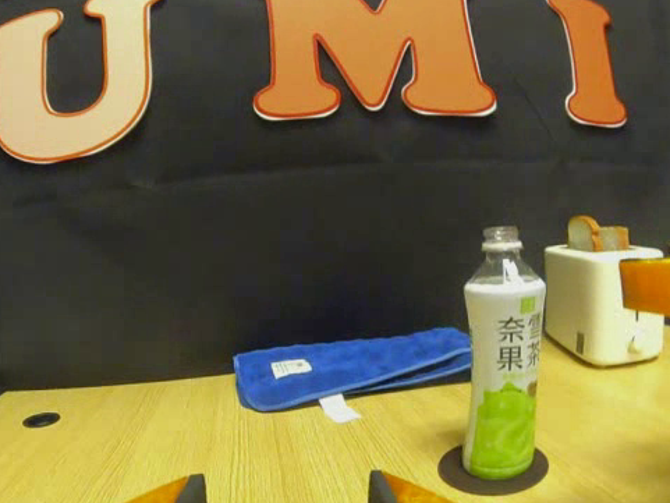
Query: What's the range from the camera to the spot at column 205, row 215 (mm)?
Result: 585 mm
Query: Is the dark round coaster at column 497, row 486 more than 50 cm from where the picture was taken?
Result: no
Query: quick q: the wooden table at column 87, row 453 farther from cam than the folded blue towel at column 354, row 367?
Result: no
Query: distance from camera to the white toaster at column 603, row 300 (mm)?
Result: 463 mm
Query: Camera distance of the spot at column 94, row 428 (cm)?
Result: 43.3 cm
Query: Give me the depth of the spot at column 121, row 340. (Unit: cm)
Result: 57.7 cm
